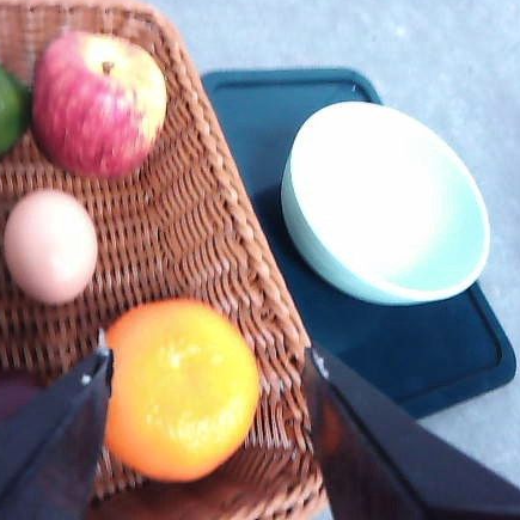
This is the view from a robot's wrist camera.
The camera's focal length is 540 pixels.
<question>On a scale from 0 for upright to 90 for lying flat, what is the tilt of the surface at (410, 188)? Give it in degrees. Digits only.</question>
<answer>37</answer>
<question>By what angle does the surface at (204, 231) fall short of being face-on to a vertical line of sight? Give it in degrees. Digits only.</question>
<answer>65</answer>
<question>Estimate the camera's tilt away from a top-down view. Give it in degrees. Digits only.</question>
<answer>35</answer>
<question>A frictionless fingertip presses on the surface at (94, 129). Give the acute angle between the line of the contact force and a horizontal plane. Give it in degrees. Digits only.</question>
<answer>23</answer>
